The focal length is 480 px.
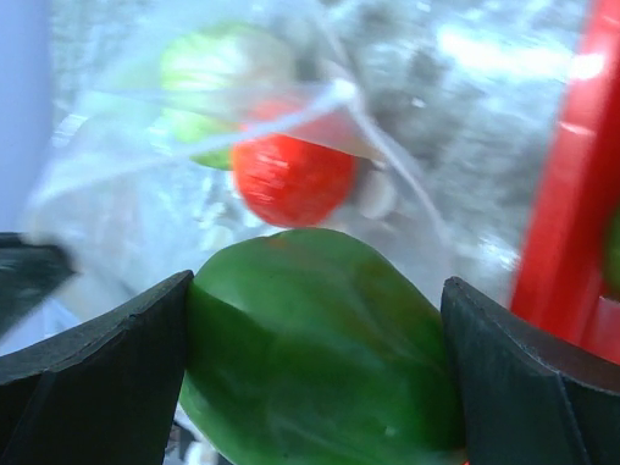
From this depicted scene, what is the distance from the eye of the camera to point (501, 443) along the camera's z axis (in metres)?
0.095

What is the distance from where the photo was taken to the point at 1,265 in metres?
0.150

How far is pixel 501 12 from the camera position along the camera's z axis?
245mm

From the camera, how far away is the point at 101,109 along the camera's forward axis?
21.11 inches

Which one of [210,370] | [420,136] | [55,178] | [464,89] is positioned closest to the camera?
[210,370]

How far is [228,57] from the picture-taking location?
0.910 feet

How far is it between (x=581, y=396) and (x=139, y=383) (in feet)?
0.292

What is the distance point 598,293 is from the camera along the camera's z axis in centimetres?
22.9

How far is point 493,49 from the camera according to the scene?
0.250 metres

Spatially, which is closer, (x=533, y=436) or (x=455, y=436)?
(x=533, y=436)

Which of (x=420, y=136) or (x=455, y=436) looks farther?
(x=420, y=136)

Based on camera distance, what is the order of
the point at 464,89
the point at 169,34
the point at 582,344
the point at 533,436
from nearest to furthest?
the point at 533,436, the point at 582,344, the point at 464,89, the point at 169,34

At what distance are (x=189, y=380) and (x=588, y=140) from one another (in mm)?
151

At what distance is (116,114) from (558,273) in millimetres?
475

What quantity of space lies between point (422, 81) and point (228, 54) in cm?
11.5

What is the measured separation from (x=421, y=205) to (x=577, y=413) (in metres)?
0.237

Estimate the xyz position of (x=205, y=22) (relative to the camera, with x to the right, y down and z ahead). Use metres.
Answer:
(-0.087, -0.175, 0.401)

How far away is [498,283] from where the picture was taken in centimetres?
26.9

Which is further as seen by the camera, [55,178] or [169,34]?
[55,178]

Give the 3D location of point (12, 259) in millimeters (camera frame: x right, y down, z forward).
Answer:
(-91, 8, 151)

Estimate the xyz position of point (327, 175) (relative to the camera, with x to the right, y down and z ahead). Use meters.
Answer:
(0.010, -0.032, 0.266)

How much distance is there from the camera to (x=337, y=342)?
0.117 metres

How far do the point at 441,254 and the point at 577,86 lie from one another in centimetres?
14.6
